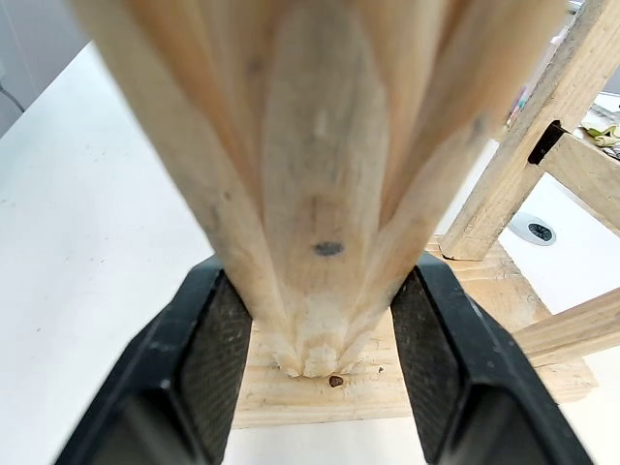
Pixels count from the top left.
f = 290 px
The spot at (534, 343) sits 0.163 m from the camera.
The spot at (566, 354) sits 0.148 m from the camera.
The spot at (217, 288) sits 0.065 m from the camera.
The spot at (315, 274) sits 0.064 m from the camera.
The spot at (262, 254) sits 0.060 m from the camera.
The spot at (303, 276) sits 0.065 m from the camera.
